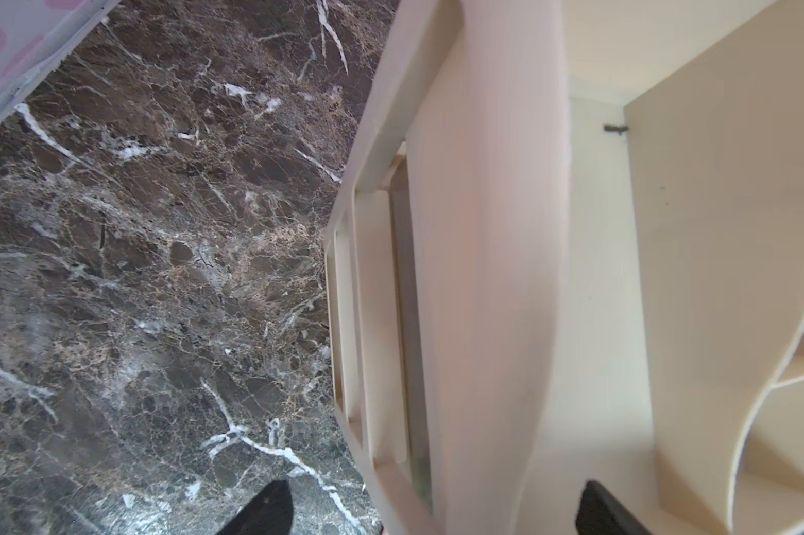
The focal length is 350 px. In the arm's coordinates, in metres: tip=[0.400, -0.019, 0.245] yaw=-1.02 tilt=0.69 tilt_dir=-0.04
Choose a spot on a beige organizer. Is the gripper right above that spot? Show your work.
Beige organizer: pixel (645, 310)
Where the gripper would land: (377, 443)
Gap right in the picture ~ 0.083 m
Gap up in the picture ~ 0.050 m
Picture right, in the arm's axes = (cos(yaw), sin(yaw)) = (cos(-1.02), sin(-1.02)) = (0.523, -0.852)
Picture up, in the arm's axes = (-sin(yaw), cos(yaw)) = (0.852, 0.523)
Move = gap right * picture right + gap up * picture up = 0.083 * (0.523, -0.852) + 0.050 * (0.852, 0.523) = (0.086, -0.045) m
New position = tip + move = (0.400, -0.019) + (0.086, -0.045) = (0.486, -0.064) m
Distance to move = sqrt(0.086**2 + (-0.045)**2) = 0.097 m
Lined up (within 0.02 m)? 0.097 >= 0.02, so no
